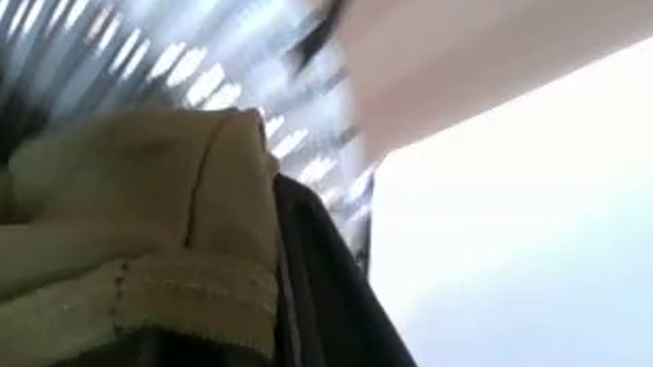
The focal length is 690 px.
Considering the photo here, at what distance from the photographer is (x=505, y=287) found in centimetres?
83.5

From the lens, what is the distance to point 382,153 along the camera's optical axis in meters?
1.059

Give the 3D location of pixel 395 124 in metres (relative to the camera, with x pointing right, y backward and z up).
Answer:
(0.091, -0.990, 0.081)

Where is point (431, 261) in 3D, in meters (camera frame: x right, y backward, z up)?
(0.133, -0.929, -0.104)

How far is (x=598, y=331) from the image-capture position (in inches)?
29.31

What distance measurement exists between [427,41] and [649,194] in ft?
0.942

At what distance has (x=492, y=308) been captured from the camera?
83.9 centimetres

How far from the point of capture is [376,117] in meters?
0.988

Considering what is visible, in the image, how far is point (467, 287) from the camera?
0.873 m

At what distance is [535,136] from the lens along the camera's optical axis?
861 mm

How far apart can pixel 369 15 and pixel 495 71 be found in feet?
0.555

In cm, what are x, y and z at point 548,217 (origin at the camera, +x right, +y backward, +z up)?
(24.2, -81.9, -4.0)

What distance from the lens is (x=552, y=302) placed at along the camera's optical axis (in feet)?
2.594

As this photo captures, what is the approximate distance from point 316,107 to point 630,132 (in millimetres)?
442

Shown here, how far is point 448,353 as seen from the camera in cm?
86.8

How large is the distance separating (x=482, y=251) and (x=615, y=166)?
17.6 centimetres
